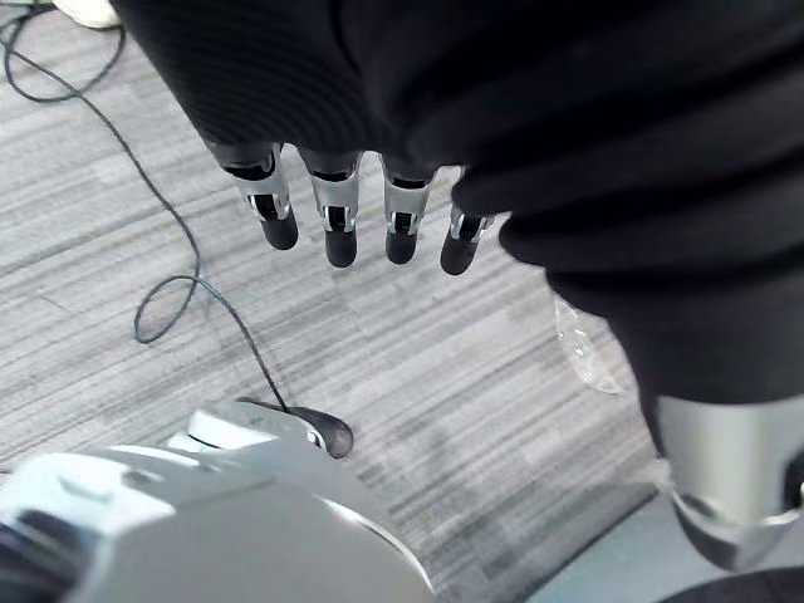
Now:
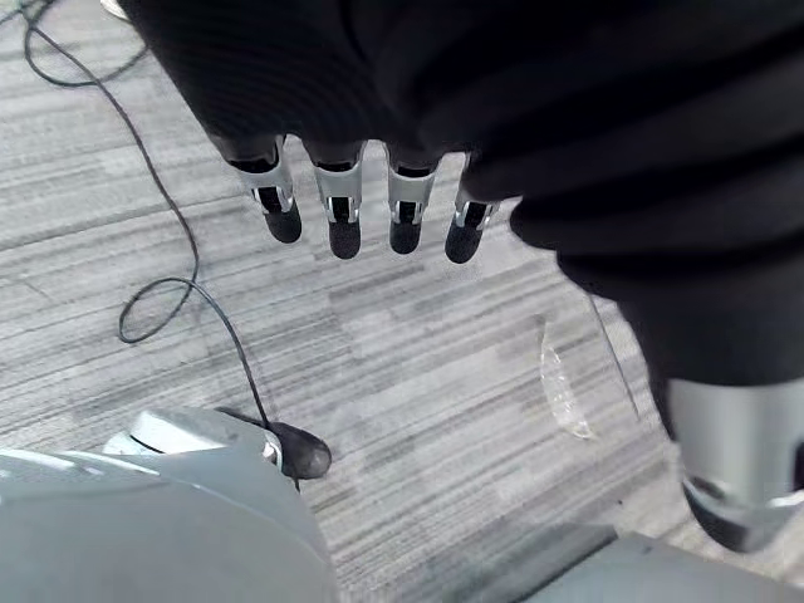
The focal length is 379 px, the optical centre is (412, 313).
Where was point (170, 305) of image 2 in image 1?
[179, 304]
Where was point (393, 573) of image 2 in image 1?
[429, 546]
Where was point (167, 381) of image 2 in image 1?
[187, 377]
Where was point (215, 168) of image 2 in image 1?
[203, 164]
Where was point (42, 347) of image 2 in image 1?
[66, 357]
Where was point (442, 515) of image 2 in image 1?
[471, 483]
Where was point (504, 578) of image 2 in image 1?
[543, 543]
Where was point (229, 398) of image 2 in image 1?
[247, 388]
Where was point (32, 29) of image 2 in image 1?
[9, 52]
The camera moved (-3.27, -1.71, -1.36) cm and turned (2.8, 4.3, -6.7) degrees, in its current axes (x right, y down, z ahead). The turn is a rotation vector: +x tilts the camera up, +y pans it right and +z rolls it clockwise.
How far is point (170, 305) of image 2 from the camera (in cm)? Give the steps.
Match in image 1: (179, 304)
Lens distortion: small
Without the rotation = (179, 304) rotated by (-2.8, -4.3, 6.7) degrees = (140, 292)
Parallax in x = 140 - 170 = -30 px
Pixels from centre = 140 - 412 = -272 px
Depth = (focal length * move right - pixels from centre * move ahead) / parallax = (379 * (-3.27) - (-272) * (-1.36)) / (-30) = (-1239.33 - 369.92) / (-30) = -1609.25 / (-30) = 53.6 cm
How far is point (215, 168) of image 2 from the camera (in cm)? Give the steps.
Match in image 1: (203, 164)
Lens distortion: small
Without the rotation = (203, 164) rotated by (-2.8, -4.3, 6.7) degrees = (188, 154)
Parallax in x = 188 - 215 = -27 px
Pixels from centre = 188 - 412 = -224 px
Depth = (focal length * move right - pixels from centre * move ahead) / parallax = (379 * (-3.27) - (-224) * (-1.36)) / (-27) = (-1239.33 - 304.64) / (-27) = -1543.97 / (-27) = 57.2 cm
